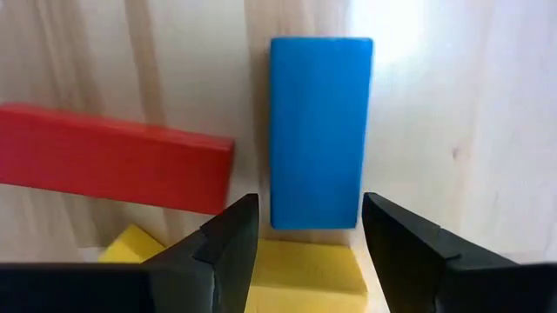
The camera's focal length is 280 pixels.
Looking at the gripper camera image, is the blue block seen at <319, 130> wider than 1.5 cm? Yes.
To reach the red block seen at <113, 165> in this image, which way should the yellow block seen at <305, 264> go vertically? up
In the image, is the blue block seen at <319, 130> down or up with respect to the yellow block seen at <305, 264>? up
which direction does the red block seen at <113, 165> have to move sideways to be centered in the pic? right
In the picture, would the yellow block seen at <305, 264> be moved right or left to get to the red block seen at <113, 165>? left
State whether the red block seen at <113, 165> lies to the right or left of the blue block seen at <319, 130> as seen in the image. left
